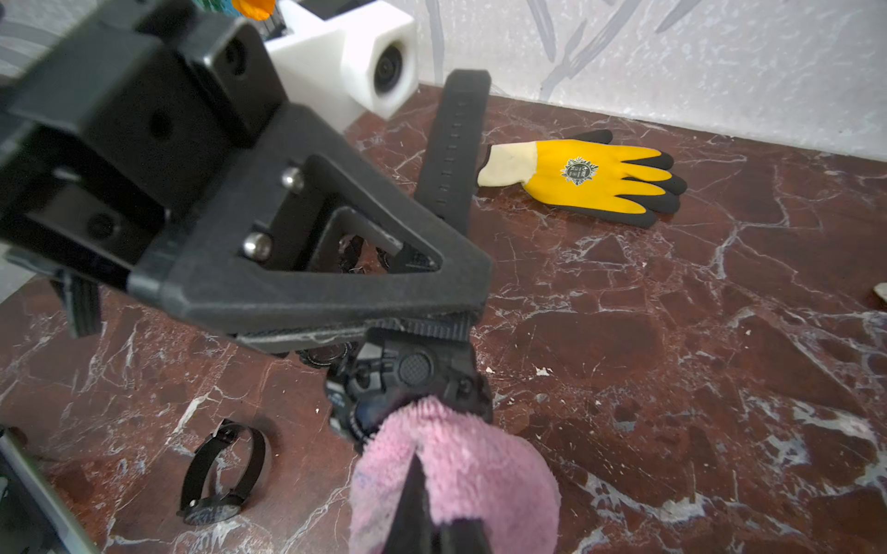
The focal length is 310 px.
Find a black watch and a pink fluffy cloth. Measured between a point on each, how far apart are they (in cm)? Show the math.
Black watch: pixel (217, 508), depth ≈ 25.4 cm
Pink fluffy cloth: pixel (491, 481), depth ≈ 7.1 cm
Offset across the image ≈ 23.1 cm
Depth offset = 25.4 - 7.1 = 18.3 cm
Straight-line distance = √(offset across the image² + depth offset²) = √(23.1² + 18.3²) = 29.5 cm
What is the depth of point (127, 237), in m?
0.076
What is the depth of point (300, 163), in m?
0.091
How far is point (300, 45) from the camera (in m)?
0.115
